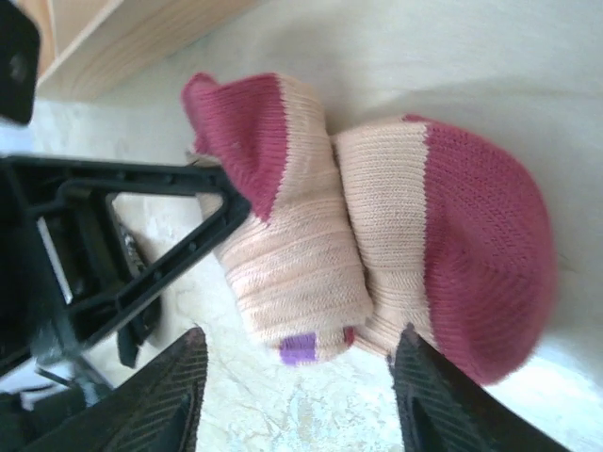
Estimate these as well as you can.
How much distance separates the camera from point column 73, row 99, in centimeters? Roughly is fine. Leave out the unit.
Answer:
34
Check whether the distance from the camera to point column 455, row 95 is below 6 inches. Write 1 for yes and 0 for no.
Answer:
1
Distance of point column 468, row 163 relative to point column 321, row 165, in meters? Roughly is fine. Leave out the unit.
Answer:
0.05
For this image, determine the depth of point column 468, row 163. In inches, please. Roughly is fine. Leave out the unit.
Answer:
4
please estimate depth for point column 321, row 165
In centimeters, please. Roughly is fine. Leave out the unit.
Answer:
12
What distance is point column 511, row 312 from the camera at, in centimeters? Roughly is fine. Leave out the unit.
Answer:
9
